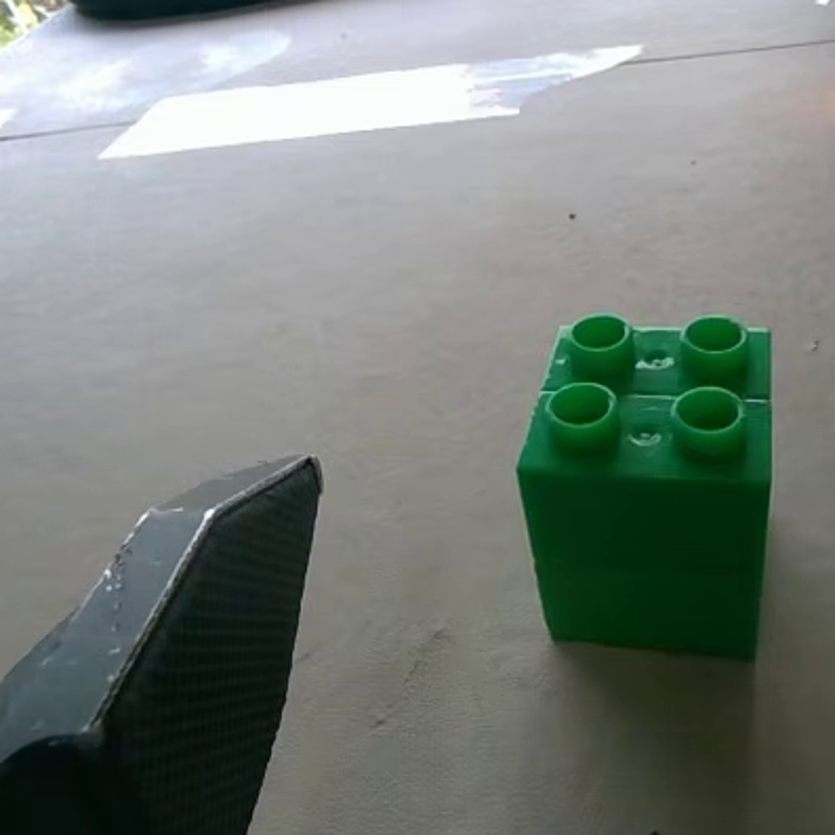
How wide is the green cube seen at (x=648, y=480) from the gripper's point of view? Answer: Side to side, the width of the green cube seen at (x=648, y=480) is about 1.3 inches.
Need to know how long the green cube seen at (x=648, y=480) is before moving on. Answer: Measured end to end, the green cube seen at (x=648, y=480) is approximately 2.0 inches.
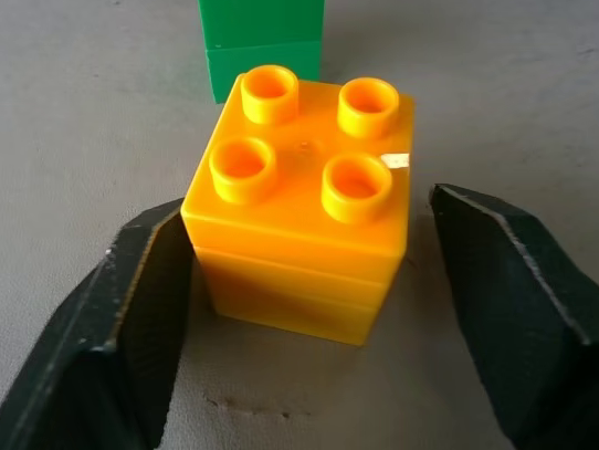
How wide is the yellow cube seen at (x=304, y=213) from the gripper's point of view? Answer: Side to side, the width of the yellow cube seen at (x=304, y=213) is about 1.4 inches.
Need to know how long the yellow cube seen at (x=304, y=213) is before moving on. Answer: Measured end to end, the yellow cube seen at (x=304, y=213) is approximately 2.0 inches.
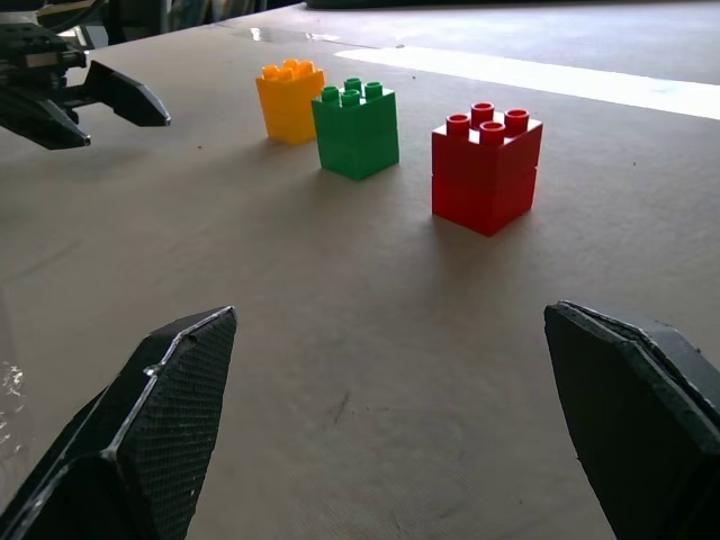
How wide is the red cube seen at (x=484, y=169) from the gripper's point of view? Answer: Side to side, the width of the red cube seen at (x=484, y=169) is about 1.7 inches.
